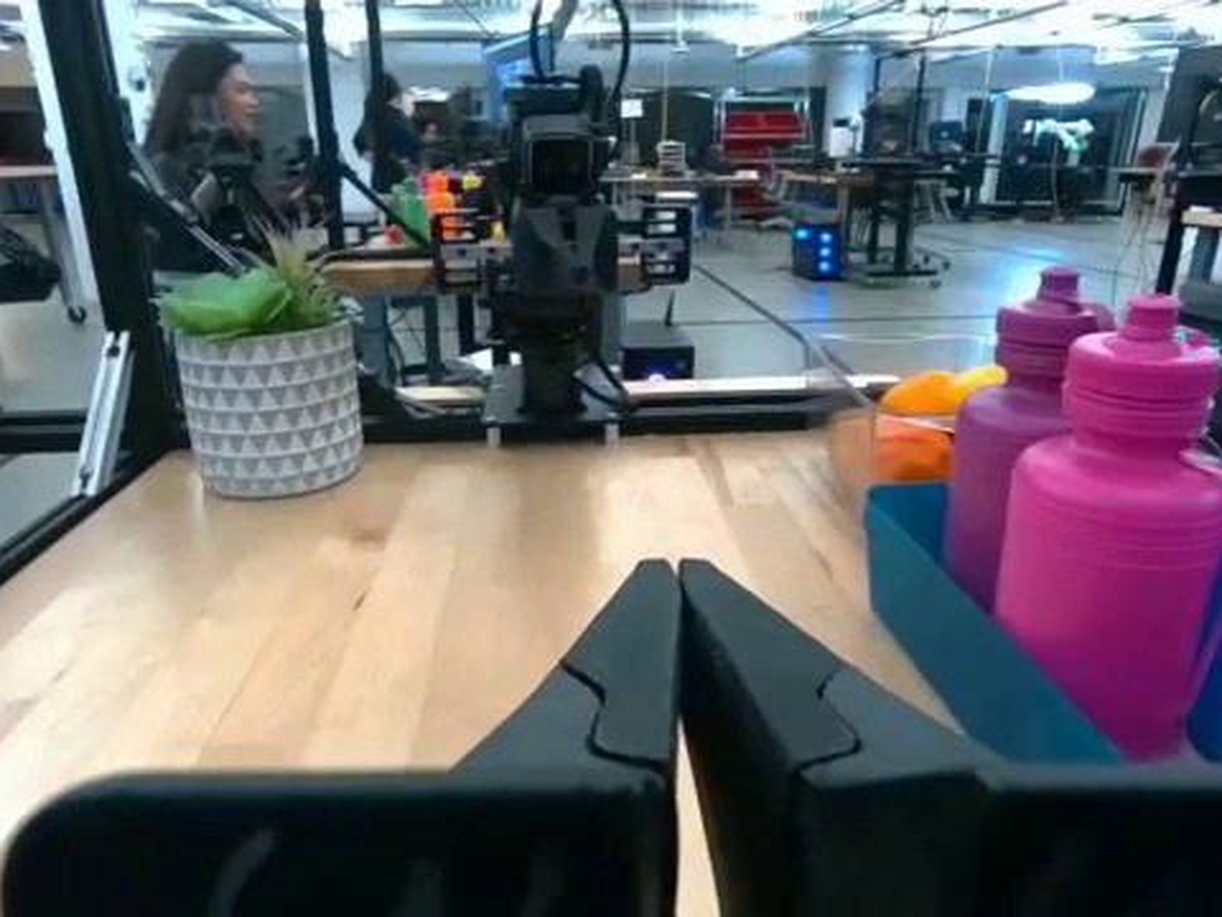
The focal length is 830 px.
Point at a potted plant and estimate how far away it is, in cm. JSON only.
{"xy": [260, 322], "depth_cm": 60.3}
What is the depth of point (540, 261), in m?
0.585
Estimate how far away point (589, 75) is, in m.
0.606
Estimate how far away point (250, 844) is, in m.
0.035
